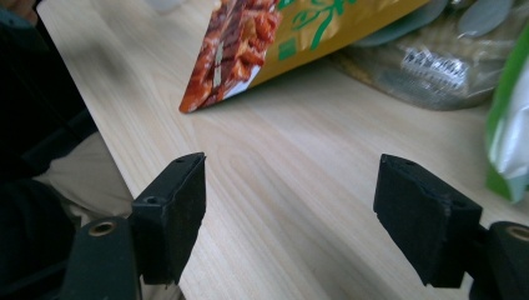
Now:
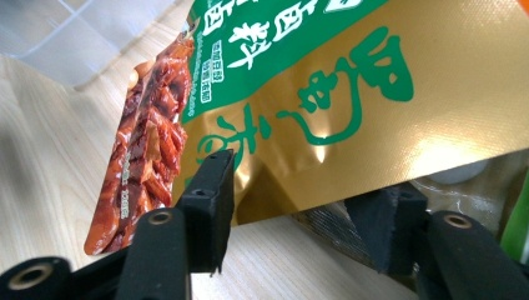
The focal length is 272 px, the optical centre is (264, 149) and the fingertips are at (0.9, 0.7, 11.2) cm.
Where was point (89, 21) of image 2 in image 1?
out of view
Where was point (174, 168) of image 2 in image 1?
[268, 40]
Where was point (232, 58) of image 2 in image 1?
out of view
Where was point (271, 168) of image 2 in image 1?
[358, 17]
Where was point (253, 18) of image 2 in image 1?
out of view
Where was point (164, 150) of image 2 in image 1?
[259, 31]
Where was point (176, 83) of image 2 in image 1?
out of view
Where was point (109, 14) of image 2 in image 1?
out of view
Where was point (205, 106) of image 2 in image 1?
out of view
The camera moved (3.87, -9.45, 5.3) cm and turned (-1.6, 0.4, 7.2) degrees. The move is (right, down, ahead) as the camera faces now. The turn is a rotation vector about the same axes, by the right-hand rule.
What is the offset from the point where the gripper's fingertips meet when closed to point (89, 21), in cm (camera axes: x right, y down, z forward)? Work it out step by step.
Same point in image 1: out of view, so can't triangulate
Estimated depth ≈ 22.6 cm
Right of the camera ≈ -14.7 cm
Down from the camera ≈ -10.7 cm
From the fingertips = (right, down, depth) - fingertips = (-14.7, -10.7, 22.6) - (0.9, 0.7, 11.2) = (-15.6, -11.4, 11.4) cm
Would closing now pinch that exact spot? no
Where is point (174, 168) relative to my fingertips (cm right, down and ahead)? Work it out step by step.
Same point in image 1: (268, 40)
Lens distortion: small
Without the rotation = (268, 40) rotated by (1.6, -0.4, -7.2) degrees = (252, 32)
Disparity in y = 32 - 168 = -136 px
Pixels from centre = 32 - 149 = -117 px
Depth = (focal length * move down - pixels from centre * move ahead) / disparity = (272 * (-9.45) - (-117) * 5.3) / (-136) = (-2570.4 - (-620.1)) / (-136) = -1950.3 / (-136) = 14.3 cm
Right of the camera = (x - centre x) * depth / focal length = (174 - 264) * 14.3 / 272 = -4.7 cm
Down from the camera = (y - centre y) * depth / focal length = (168 - 149) * 14.3 / 272 = 1.0 cm
From the fingertips = (right, down, depth) - fingertips = (-4.7, 1.0, 14.3) - (0.9, 0.7, 11.2) = (-5.6, 0.3, 3.1) cm
Would closing now pinch that exact spot? no
